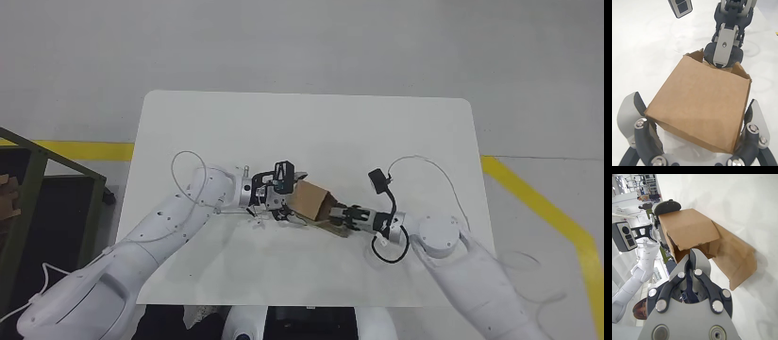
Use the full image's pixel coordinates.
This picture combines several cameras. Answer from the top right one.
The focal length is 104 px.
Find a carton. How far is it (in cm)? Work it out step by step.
Location: (700, 100)
Edge pixels: (665, 80), (744, 115)
Span in pixels = sqrt((744 - 665)^2 + (115 - 80)^2) = 86 px
True span: about 8.5 cm
Depth = focal length * true span / span in pixels = 104 * 8.5 / 86 = 10.3 cm
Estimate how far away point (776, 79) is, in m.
0.220
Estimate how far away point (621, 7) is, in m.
0.337
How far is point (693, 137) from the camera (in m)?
0.089
